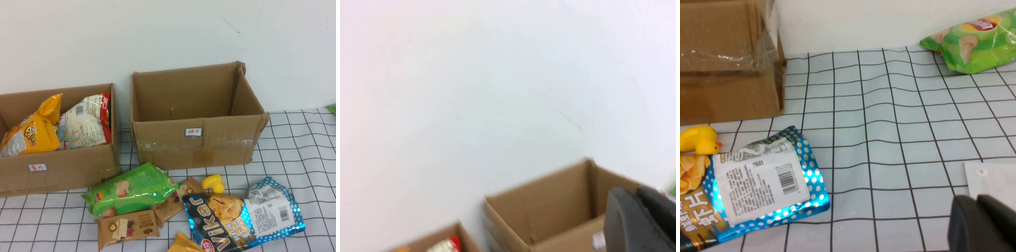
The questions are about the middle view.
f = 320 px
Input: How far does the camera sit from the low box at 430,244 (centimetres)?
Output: around 59.0 cm
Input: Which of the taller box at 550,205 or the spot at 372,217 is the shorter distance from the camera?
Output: the spot at 372,217
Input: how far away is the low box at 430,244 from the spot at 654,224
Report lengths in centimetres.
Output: around 56.7 cm
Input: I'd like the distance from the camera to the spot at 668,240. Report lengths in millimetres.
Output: around 77 mm
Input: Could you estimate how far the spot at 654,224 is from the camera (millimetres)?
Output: around 85 mm
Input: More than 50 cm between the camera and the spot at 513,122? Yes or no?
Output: yes
